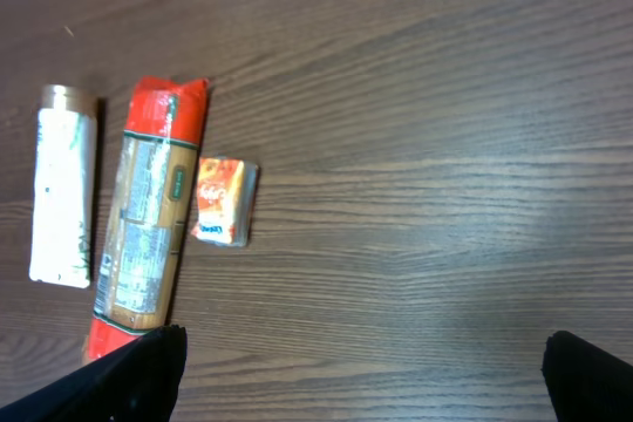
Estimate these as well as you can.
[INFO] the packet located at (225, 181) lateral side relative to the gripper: Left.
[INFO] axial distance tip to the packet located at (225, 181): 24.0 cm.
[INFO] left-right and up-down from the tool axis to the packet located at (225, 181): 12.3 cm to the left, then 4.4 cm down.
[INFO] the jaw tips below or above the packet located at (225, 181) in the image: Below.
